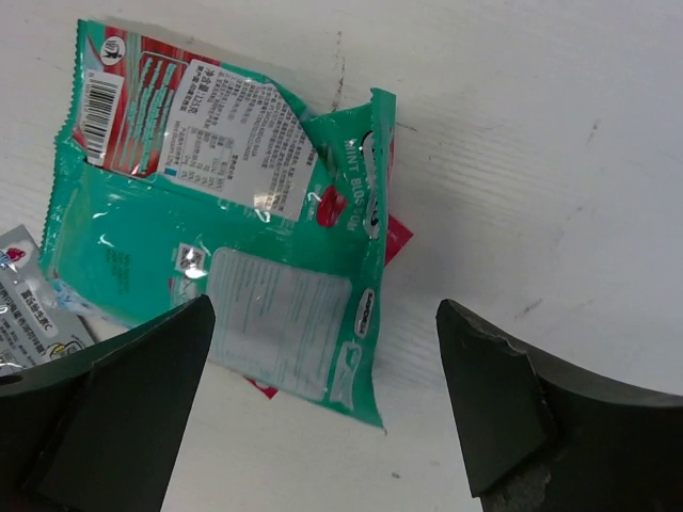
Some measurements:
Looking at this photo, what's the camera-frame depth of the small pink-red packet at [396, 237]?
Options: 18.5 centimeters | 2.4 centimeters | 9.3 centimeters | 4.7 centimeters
18.5 centimeters
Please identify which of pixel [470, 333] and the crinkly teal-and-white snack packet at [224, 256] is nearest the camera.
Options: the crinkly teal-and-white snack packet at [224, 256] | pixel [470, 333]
pixel [470, 333]
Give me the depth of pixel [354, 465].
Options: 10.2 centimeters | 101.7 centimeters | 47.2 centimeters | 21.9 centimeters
21.9 centimeters
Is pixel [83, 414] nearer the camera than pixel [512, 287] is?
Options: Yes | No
Yes
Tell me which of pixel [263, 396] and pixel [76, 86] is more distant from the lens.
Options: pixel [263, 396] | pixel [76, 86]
pixel [263, 396]
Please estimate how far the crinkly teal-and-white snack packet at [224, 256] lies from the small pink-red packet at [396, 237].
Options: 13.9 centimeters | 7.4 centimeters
7.4 centimeters
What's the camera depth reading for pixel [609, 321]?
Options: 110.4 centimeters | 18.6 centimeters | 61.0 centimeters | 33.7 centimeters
18.6 centimeters
